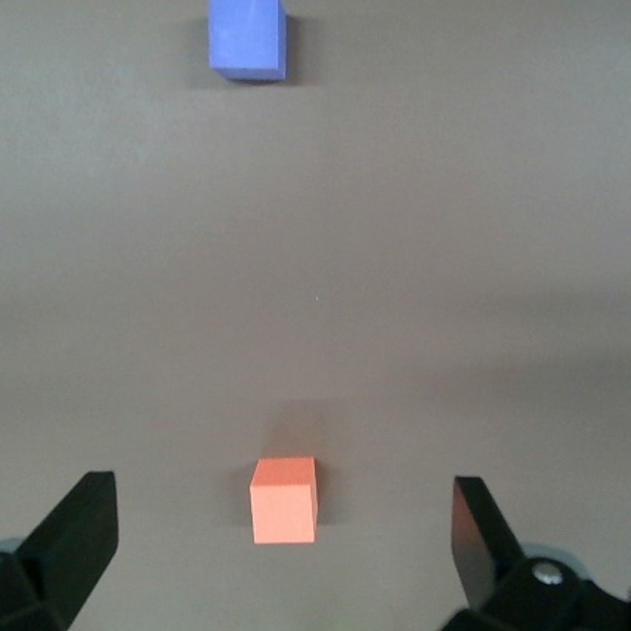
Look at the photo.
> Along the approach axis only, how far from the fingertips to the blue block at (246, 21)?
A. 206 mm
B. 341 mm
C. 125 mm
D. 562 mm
B.
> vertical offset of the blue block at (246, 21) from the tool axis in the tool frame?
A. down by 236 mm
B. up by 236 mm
B.
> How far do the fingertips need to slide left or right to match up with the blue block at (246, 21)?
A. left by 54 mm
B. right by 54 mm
A.
